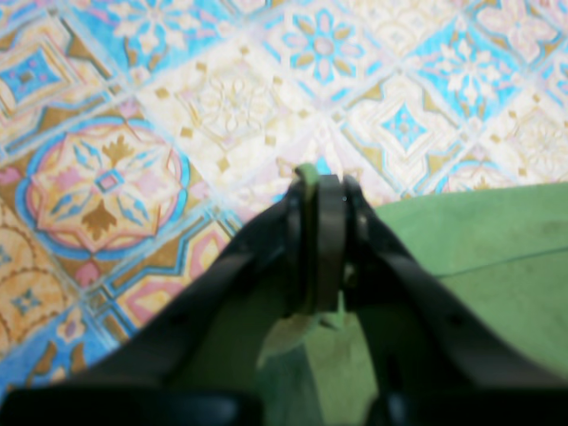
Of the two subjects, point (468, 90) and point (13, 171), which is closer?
point (13, 171)

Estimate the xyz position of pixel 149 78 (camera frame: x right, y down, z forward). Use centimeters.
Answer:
(-8.6, -8.8, 22.3)

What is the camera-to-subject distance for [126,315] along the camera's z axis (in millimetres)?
176

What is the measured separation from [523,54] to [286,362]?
12.86 inches

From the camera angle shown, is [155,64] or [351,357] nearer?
[351,357]

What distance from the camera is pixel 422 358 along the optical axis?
0.061 metres

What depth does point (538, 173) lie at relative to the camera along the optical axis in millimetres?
227

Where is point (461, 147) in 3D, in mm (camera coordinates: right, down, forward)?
(134, -49, 227)

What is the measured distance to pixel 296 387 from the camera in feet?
0.512

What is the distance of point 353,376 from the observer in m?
0.158

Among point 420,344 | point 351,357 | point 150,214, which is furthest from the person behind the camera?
point 150,214

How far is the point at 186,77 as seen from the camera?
22.6cm

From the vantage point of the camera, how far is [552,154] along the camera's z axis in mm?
234

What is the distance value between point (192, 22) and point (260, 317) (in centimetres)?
23.3

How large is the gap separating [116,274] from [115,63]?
14.0 cm

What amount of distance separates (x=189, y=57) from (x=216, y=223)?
12.2 centimetres

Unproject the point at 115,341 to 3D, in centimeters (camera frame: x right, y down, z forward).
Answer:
(-8.3, 6.4, 17.1)

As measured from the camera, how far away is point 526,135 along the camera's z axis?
0.780 feet

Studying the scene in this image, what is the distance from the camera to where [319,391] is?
15.6cm

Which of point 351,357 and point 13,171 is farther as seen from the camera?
point 13,171

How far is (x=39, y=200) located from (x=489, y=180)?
0.285 m

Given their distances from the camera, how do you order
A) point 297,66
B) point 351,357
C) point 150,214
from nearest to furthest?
point 351,357 < point 150,214 < point 297,66

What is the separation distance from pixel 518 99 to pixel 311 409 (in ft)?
0.928
